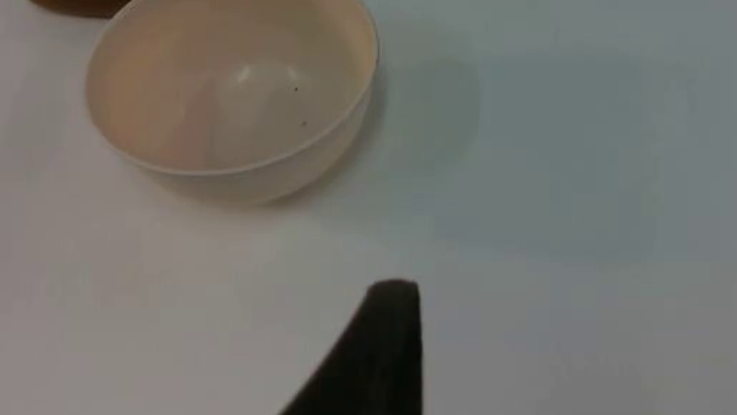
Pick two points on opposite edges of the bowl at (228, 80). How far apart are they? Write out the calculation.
Real span ≈ 14.3 cm
Opposite edges: (109, 23), (363, 120)
Apparent span = √((363 - 109)² + (120 - 23)²) = 272 px
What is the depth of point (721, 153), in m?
0.471
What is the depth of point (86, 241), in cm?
45.1
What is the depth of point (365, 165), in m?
0.474
